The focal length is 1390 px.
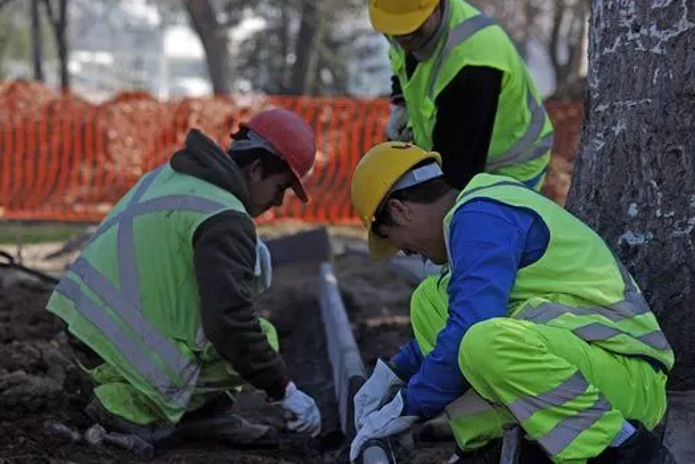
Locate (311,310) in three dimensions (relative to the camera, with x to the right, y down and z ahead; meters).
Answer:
(-0.26, 0.57, 10.06)

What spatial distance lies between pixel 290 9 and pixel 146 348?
110 ft

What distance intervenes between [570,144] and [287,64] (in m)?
21.2

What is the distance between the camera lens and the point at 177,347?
18.6 feet

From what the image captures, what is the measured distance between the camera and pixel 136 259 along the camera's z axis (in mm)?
5719

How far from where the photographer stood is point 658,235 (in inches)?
193

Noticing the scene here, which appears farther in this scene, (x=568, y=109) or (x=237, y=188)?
(x=568, y=109)

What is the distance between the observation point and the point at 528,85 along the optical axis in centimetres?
610

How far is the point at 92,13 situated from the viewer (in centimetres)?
6507

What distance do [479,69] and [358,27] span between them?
3667cm

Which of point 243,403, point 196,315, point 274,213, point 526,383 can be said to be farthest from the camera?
point 274,213

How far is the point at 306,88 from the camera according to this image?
32439mm

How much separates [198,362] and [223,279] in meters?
0.48

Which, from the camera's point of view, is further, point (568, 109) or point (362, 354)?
point (568, 109)

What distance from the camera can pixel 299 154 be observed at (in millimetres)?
5796

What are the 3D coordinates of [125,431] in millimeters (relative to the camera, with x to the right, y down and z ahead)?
(-940, 845, 5892)

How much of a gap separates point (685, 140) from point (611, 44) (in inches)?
18.1

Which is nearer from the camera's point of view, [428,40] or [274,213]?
[428,40]

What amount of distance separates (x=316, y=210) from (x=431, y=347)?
44.1 feet

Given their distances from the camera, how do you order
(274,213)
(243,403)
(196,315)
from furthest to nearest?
(274,213) → (243,403) → (196,315)

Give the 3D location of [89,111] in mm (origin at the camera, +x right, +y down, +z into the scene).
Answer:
(-3722, -1746, 20085)

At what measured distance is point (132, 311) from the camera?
5.68 metres

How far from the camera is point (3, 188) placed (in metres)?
19.1
